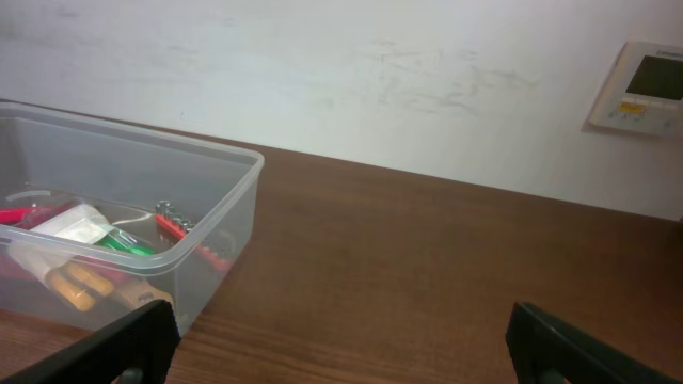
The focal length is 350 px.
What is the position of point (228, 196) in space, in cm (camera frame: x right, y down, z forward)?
(-9.0, 0.5, 28.5)

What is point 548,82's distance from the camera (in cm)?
53.1

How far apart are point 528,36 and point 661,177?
0.342 meters

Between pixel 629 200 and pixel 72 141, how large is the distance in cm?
84.9

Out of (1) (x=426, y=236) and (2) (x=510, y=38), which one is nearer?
(1) (x=426, y=236)

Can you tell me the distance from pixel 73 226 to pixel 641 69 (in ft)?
2.376

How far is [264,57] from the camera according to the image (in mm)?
579

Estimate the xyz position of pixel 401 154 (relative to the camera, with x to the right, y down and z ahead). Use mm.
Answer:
(114, -66, 623)

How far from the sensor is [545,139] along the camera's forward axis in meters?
0.574

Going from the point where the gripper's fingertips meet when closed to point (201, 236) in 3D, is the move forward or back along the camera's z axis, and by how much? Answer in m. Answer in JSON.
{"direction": "forward", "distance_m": 0.144}

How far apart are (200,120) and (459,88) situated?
0.463 m

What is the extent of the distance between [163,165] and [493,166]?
52.0 centimetres

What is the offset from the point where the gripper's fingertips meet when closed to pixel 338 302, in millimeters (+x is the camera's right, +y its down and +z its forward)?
(1, 73, 239)

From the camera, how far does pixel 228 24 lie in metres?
0.562

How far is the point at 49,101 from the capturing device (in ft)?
2.162

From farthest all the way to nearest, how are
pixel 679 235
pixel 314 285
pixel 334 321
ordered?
1. pixel 679 235
2. pixel 314 285
3. pixel 334 321

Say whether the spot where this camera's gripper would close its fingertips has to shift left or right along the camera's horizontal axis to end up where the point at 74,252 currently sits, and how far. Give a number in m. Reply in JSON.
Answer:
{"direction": "left", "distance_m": 0.160}

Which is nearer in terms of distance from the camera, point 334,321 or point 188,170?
point 334,321

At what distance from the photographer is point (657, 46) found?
482 mm

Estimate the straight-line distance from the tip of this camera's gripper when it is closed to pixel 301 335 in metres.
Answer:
0.221

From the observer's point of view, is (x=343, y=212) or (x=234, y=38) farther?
(x=234, y=38)

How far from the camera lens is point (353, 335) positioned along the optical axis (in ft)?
0.994

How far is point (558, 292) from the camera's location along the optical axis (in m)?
0.394

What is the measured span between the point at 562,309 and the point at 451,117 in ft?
1.087

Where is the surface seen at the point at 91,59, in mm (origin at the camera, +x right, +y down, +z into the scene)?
(-443, -236, 615)

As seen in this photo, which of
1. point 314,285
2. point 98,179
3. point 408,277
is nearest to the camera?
point 314,285

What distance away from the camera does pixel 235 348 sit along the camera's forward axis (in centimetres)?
27.6
